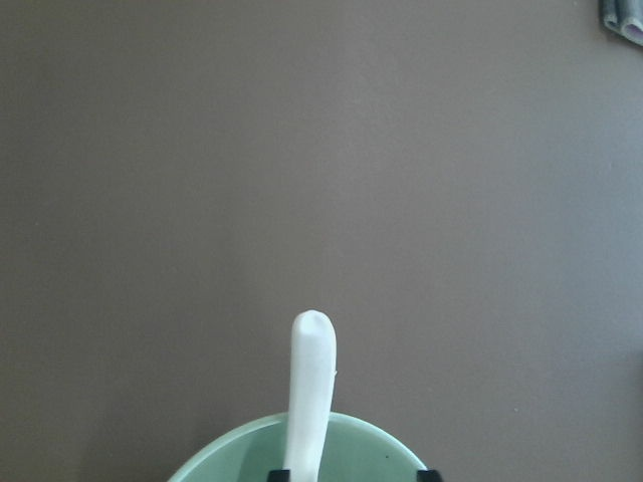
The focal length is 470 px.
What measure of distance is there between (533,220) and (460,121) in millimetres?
81

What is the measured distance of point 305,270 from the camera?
0.25 metres

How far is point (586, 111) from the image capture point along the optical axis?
34.0cm

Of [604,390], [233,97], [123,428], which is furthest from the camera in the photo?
[604,390]

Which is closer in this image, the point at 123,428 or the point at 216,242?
the point at 123,428

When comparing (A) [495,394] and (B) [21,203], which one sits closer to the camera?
(B) [21,203]

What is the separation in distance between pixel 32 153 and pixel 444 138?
23.3 cm

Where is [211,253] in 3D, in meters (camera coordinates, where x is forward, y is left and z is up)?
(0.242, 0.057, -0.005)

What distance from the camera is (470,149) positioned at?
303 mm

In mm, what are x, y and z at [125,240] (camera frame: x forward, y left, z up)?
(232, 98, 2)

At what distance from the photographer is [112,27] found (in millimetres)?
257

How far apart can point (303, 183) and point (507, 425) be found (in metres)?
0.18

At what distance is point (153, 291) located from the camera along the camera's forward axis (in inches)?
9.05

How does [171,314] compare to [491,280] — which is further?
[491,280]

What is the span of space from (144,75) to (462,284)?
0.709ft

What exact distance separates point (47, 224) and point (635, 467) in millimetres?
360

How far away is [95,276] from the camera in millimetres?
224

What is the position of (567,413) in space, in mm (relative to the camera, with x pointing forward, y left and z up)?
(278, -146, -101)

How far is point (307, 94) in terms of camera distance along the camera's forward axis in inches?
11.03

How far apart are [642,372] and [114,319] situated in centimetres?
32.1

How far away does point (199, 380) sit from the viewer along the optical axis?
0.23m

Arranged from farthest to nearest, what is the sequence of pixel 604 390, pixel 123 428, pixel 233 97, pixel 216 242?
1. pixel 604 390
2. pixel 233 97
3. pixel 216 242
4. pixel 123 428

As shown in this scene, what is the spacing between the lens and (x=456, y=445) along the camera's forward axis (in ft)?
0.83
